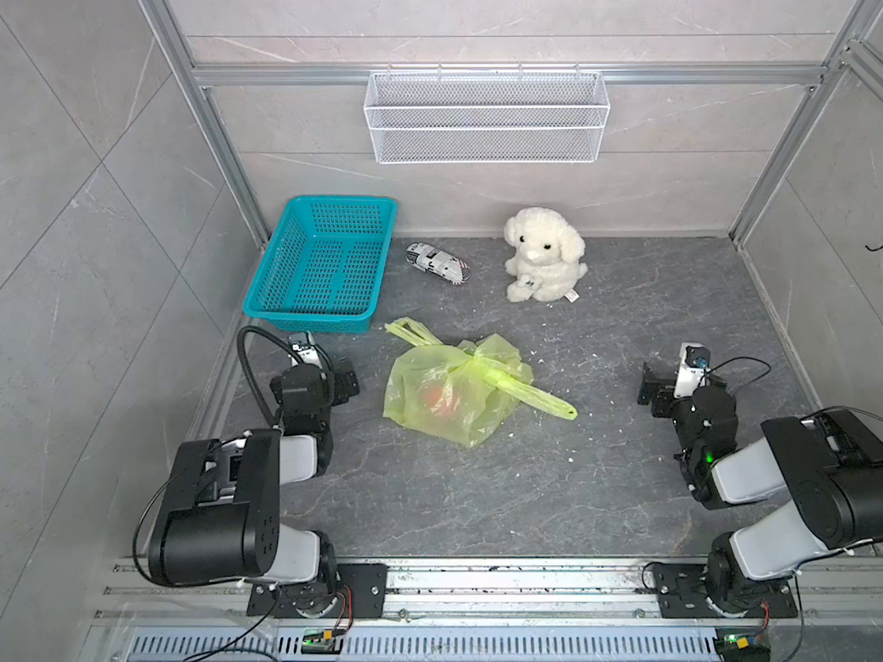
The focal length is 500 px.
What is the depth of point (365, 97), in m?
0.872
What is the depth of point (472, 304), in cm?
110.0
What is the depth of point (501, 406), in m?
0.894
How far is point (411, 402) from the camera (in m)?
0.840
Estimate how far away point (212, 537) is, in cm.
43.7
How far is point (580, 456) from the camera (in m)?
0.887
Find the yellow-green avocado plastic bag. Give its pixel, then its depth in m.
(452, 394), 0.794 m
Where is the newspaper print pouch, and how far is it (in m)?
(441, 264), 1.124 m
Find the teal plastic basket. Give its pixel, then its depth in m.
(326, 264), 1.171 m
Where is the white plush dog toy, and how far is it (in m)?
(548, 253), 0.969 m
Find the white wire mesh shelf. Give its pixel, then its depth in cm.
(408, 123), 90.1 cm
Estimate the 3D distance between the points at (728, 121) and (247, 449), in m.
1.044
